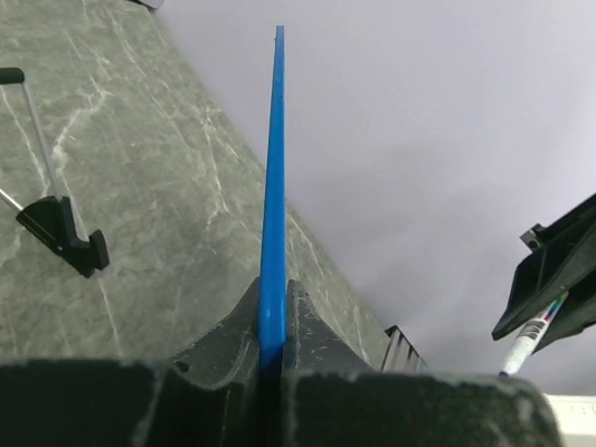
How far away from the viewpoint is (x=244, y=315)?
0.350ft

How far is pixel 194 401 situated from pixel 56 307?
327 millimetres

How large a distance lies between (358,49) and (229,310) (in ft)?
1.51

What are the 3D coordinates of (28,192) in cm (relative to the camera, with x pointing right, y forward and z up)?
(-22.2, 36.0, 2.5)

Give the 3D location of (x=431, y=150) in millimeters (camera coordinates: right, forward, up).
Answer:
(209, 688, 114)

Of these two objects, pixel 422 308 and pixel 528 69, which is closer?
pixel 528 69

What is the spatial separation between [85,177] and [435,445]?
447mm

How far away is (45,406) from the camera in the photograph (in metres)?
0.03

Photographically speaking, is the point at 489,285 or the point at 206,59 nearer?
the point at 489,285

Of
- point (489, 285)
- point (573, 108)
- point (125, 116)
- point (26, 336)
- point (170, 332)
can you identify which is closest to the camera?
point (26, 336)

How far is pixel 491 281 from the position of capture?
70.1cm

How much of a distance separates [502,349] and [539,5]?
52.3cm

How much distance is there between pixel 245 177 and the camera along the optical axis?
0.67 m

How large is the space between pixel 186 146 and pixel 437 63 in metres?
0.39

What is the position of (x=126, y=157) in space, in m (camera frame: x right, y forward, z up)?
(-0.188, 0.484, 0.073)

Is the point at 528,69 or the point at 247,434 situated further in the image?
the point at 528,69

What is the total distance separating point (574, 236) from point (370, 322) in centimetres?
47.8

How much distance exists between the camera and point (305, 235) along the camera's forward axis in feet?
2.37

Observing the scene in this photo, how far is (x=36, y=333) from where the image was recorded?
29.9 centimetres

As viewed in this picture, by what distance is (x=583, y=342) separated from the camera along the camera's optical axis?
0.68 m

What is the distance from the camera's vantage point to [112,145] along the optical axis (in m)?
0.48

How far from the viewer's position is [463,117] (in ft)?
2.17

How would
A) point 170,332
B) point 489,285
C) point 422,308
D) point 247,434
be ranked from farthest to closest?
point 422,308, point 489,285, point 170,332, point 247,434
